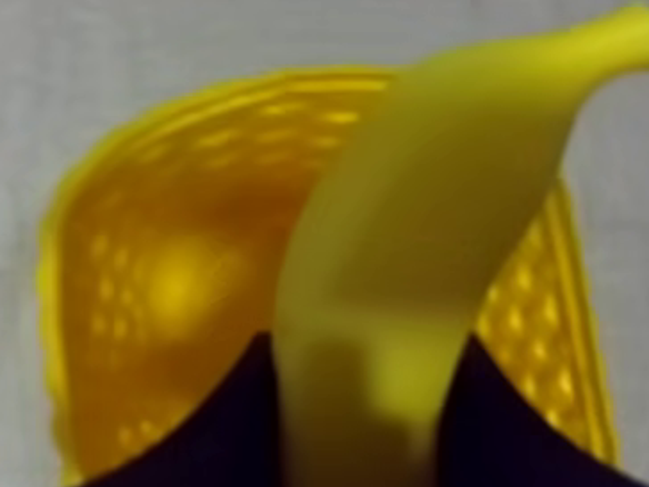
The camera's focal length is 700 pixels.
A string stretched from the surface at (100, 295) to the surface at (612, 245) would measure 10 inches.
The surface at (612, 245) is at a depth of 13 inches.
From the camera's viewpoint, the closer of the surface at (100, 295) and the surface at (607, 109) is the surface at (100, 295).
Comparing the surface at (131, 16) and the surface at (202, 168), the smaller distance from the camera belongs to the surface at (202, 168).
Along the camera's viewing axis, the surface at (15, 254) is 12 inches out.
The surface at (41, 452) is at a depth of 12 inches.
